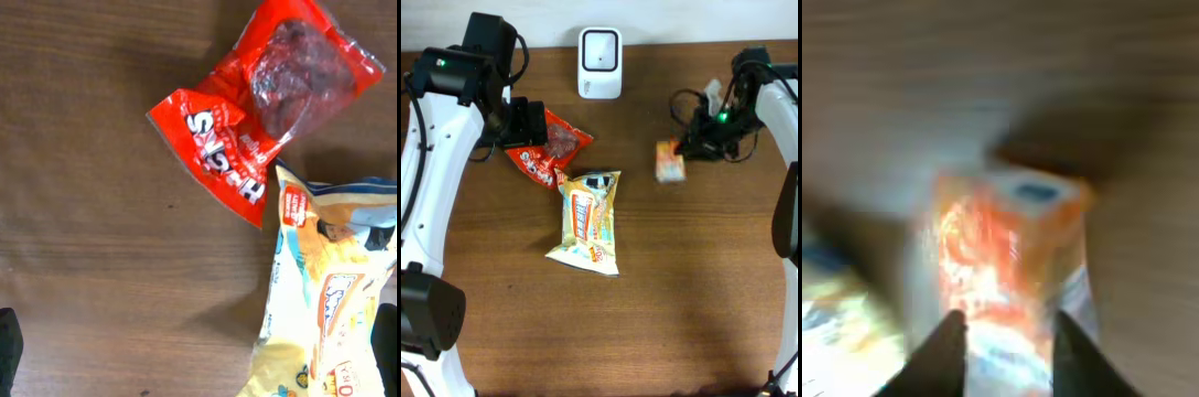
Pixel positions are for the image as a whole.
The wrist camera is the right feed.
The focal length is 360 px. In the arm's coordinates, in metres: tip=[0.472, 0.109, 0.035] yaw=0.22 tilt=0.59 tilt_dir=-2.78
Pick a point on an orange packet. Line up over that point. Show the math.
Orange packet: pixel (1004, 243)
Where the gripper would land: (1017, 314)
Error right in the image: about -0.007 m
Error up in the image: about 0.018 m
Image right, in the arm's axes = (cos(yaw), sin(yaw)) = (cos(0.22), sin(0.22)) = (0.976, 0.218)
Image up, in the arm's axes = (-sin(yaw), cos(yaw)) = (-0.218, 0.976)
Move = error right * image right + error up * image up = -0.007 * (0.976, 0.218) + 0.018 * (-0.218, 0.976) = (-0.011, 0.016) m
Target = tip + move = (0.472, 0.109) + (-0.011, 0.016) = (0.461, 0.125) m
Length of the move = sqrt((-0.011)^2 + 0.016^2) = 0.019 m
Lined up before moving (within 0.02 m)? 0.019 < 0.02, so yes
